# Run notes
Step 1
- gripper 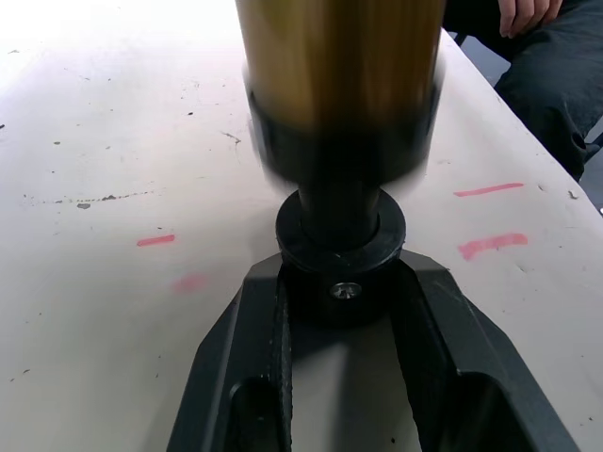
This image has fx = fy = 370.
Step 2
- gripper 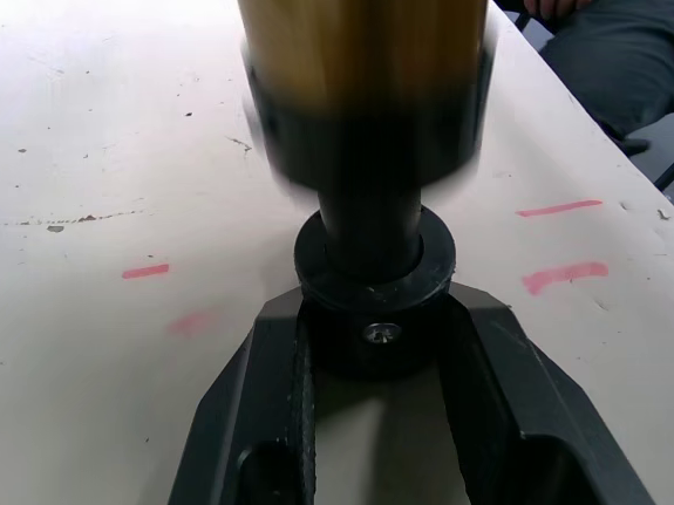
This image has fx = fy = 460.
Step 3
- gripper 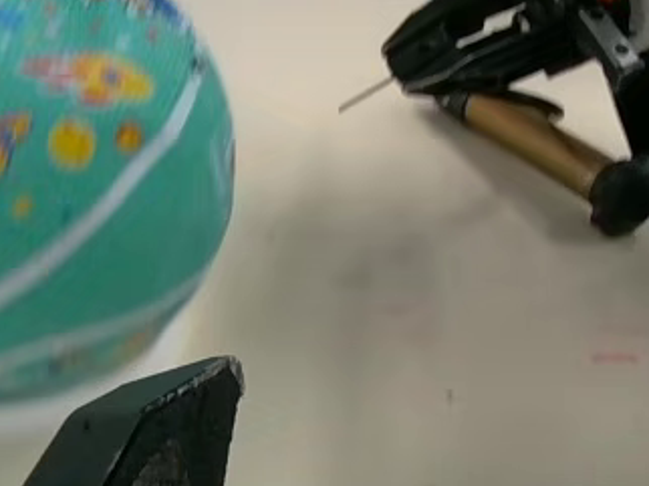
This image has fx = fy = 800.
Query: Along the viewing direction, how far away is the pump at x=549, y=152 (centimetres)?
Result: ~43.9 cm
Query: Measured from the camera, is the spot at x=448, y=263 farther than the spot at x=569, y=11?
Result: Yes
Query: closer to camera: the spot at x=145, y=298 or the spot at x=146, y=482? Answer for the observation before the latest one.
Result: The spot at x=146, y=482
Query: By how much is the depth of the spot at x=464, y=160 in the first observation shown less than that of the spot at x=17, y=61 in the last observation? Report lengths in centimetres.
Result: 10.1 cm
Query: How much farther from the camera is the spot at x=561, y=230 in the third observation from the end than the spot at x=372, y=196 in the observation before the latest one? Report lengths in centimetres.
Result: 4.9 cm
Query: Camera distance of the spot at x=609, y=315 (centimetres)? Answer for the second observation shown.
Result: ~10.4 cm
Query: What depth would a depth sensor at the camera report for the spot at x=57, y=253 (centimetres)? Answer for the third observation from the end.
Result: ~11.0 cm
